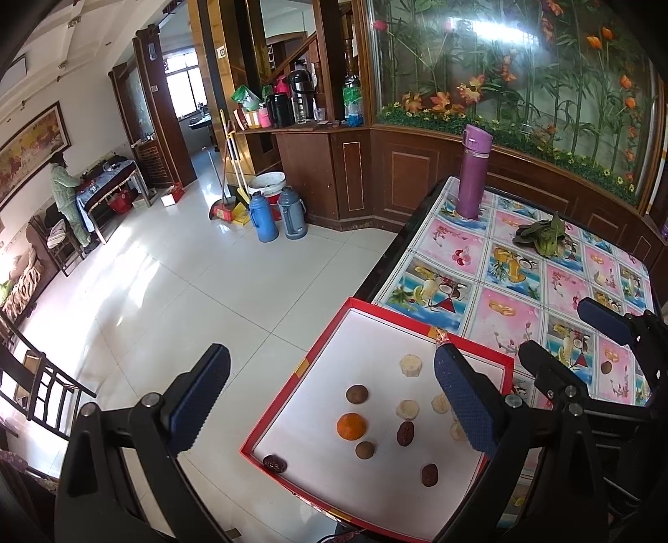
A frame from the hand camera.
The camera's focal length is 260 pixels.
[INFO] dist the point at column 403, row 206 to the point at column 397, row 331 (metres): 1.377
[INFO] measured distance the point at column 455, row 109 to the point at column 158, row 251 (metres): 2.478
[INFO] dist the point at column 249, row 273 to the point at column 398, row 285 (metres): 1.326
